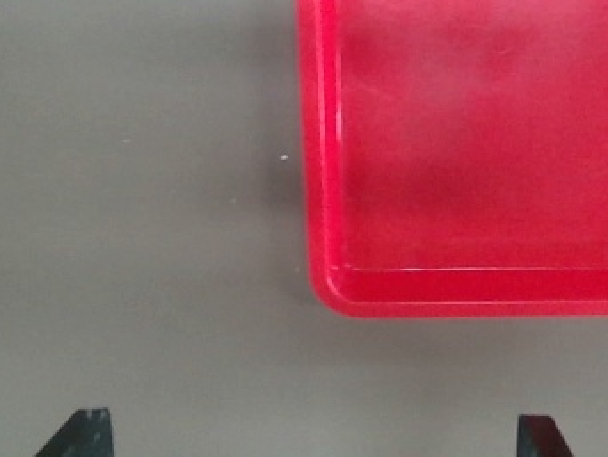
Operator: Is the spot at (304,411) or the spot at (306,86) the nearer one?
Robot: The spot at (306,86).
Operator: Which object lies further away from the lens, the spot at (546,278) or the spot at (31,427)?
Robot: The spot at (31,427).
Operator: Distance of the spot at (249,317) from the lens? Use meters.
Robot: About 0.55 metres.
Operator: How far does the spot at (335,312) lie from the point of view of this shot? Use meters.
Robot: About 0.54 metres.
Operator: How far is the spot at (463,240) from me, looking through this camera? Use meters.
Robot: About 0.50 metres.
